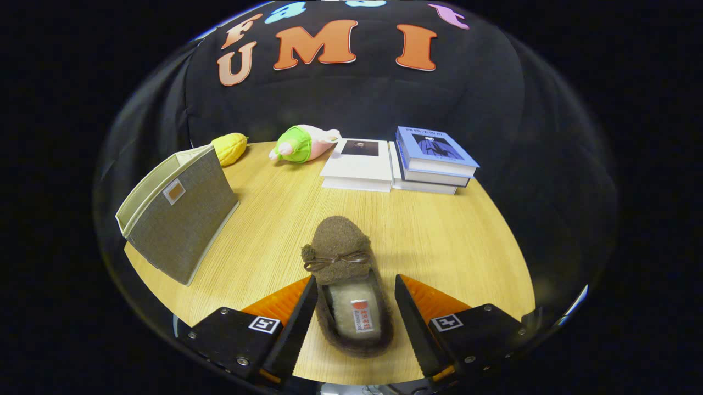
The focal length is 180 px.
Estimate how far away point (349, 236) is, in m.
0.234
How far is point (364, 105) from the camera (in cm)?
62.6
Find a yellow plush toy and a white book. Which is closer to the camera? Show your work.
Yellow plush toy: at (230, 143), depth ≈ 49.9 cm
White book: at (357, 166), depth ≈ 43.0 cm
Compare the depths: 43.0 < 49.9
Closer to the camera: white book
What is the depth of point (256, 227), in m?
0.322
